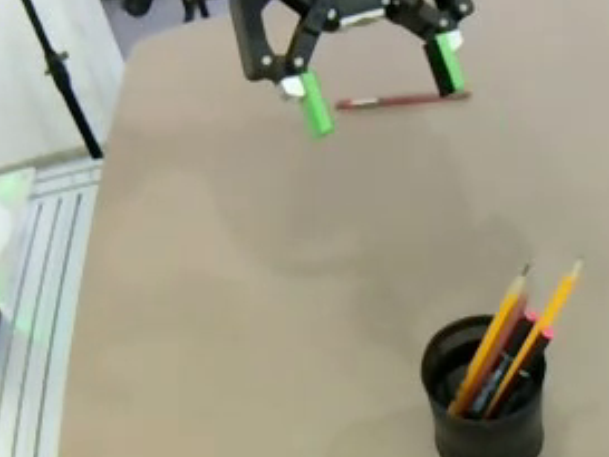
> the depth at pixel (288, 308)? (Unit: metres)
0.702 m
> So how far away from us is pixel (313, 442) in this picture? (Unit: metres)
0.609 m
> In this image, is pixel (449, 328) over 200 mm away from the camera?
yes
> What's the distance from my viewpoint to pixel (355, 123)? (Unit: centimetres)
84.3 cm
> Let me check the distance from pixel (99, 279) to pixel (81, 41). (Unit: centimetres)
153.9 cm
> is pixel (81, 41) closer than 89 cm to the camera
no
